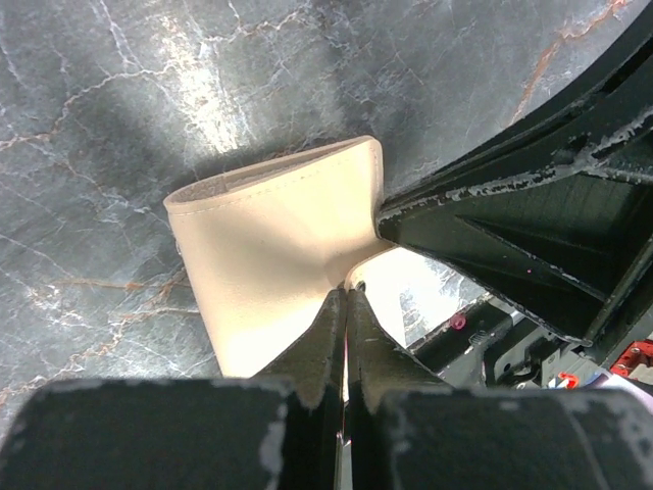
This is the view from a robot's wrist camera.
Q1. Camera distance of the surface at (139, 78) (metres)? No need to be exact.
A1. around 0.12 metres

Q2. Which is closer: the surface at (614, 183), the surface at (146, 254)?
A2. the surface at (614, 183)

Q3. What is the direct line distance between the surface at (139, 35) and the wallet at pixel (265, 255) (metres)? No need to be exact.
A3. around 0.07 metres

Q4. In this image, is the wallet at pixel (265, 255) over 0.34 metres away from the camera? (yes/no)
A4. no

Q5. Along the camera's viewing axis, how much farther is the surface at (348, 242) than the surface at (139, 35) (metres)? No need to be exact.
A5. around 0.04 metres

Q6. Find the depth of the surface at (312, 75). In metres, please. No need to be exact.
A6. around 0.14 metres

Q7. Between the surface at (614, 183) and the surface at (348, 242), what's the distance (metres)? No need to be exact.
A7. around 0.08 metres

